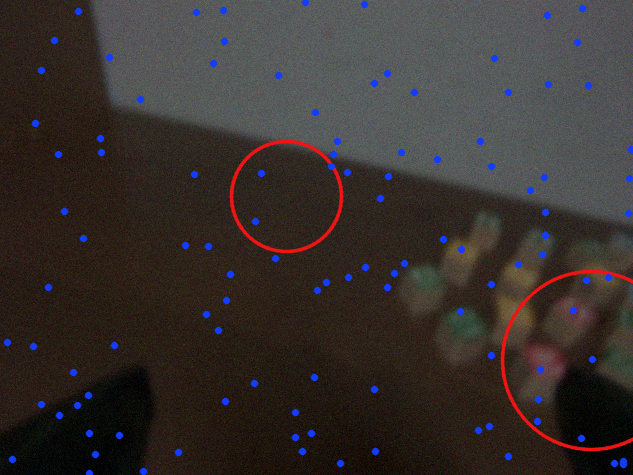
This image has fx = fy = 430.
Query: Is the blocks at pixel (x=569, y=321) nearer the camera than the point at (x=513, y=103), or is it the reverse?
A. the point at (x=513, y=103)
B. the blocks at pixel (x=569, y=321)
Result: B
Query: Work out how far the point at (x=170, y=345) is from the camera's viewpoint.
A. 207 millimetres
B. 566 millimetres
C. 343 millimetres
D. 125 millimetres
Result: C
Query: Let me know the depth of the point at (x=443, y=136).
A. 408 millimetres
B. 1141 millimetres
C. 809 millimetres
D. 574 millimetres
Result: D
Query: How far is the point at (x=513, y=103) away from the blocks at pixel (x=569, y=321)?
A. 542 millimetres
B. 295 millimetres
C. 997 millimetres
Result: B
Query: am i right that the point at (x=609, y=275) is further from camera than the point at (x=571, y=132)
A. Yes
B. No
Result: B
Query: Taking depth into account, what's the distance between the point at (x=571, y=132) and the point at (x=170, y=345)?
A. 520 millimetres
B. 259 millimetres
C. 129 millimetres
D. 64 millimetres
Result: A
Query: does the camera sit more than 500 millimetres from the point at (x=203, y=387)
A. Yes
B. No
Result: B
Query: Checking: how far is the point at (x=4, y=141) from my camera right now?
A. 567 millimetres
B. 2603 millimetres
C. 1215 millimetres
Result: A
